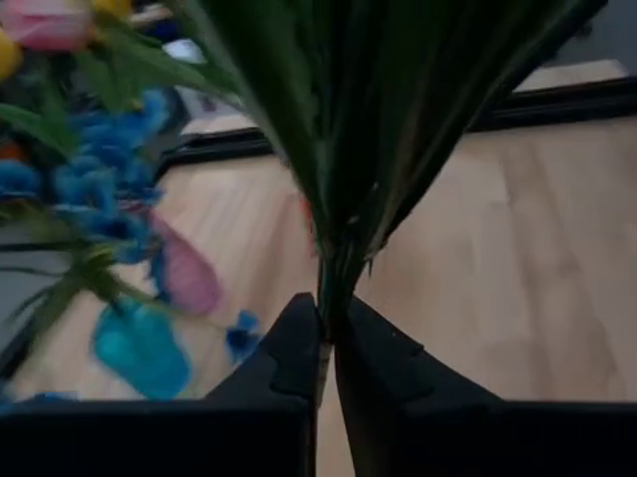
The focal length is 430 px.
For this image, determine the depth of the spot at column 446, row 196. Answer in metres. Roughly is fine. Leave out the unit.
0.54
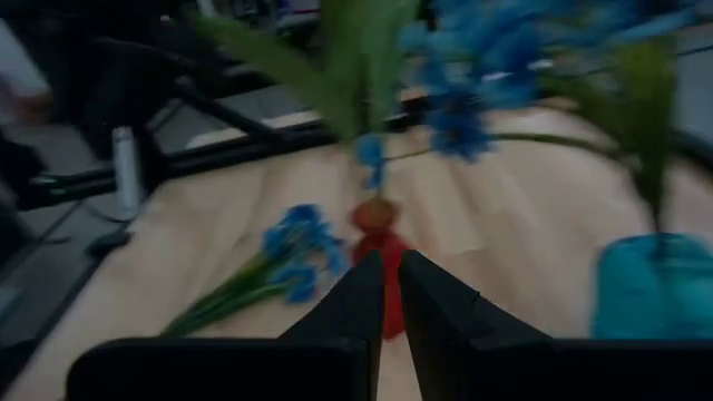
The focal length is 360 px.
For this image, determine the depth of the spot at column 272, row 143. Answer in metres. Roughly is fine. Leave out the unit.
0.61
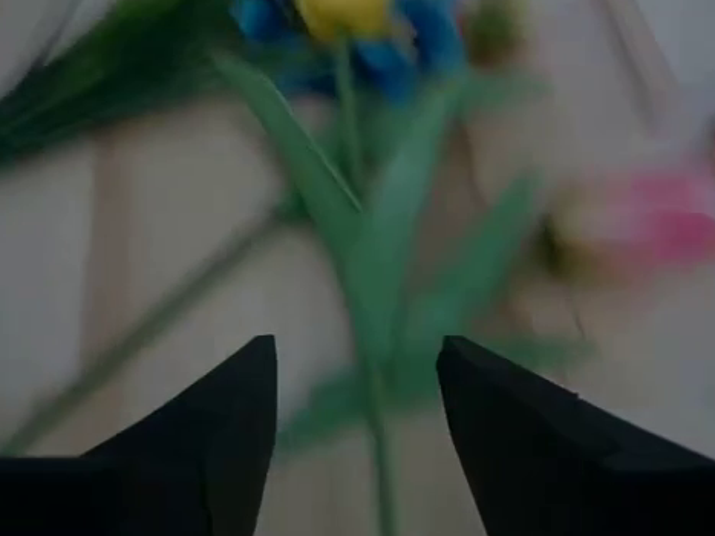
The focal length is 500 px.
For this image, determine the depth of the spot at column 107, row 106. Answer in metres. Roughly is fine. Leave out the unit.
0.17
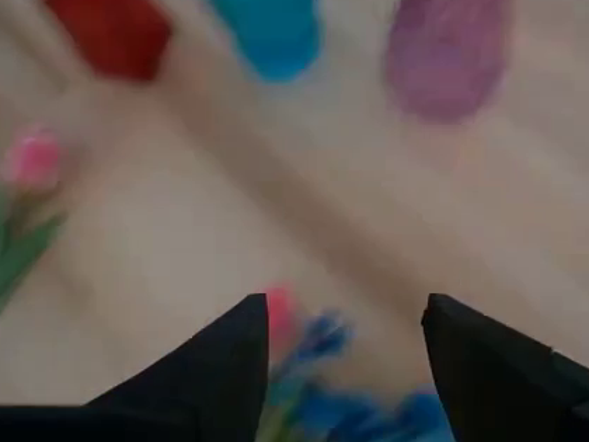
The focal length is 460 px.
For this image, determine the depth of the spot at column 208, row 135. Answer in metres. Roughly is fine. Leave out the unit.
0.30
